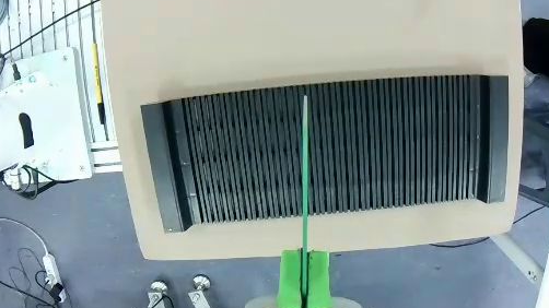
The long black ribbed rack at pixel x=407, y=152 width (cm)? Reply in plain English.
Measured across, the long black ribbed rack at pixel x=407, y=152 comes to 17.5 cm.

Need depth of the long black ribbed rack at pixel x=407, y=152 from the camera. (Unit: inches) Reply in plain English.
The long black ribbed rack at pixel x=407, y=152 has a depth from the camera of 20.1 in.

